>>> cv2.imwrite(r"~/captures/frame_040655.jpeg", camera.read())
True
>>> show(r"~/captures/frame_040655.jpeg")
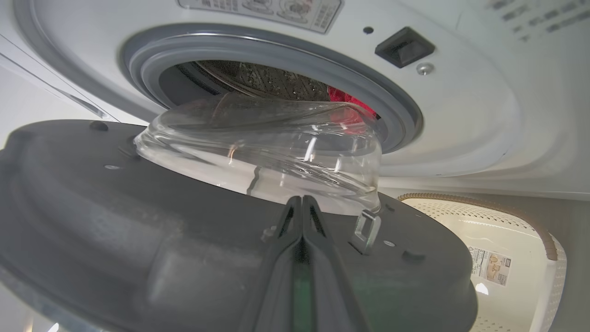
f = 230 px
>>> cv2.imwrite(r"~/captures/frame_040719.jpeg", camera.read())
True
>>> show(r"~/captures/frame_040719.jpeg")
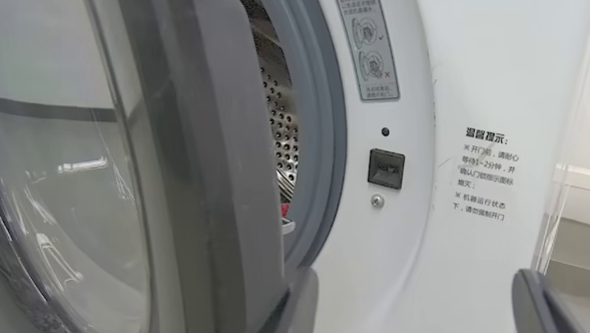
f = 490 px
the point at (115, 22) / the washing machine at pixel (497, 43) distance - 6.1 in
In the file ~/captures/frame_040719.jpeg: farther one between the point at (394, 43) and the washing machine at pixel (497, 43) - the point at (394, 43)
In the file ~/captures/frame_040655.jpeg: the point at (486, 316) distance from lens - 16.5 in
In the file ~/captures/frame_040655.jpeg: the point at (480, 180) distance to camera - 12.6 in
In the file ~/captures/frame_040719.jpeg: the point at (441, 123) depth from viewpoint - 9.6 in
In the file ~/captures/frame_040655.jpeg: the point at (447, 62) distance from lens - 4.7 in
